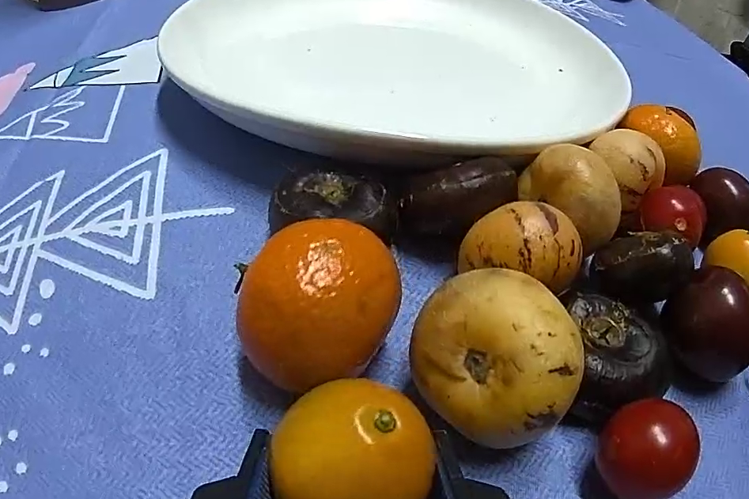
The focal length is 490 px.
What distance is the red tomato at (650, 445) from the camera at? The red tomato at (650, 445) is at a depth of 10.2 centimeters.
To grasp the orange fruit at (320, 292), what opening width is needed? From the image, the width of the orange fruit at (320, 292) is estimated at 3.7 centimeters.
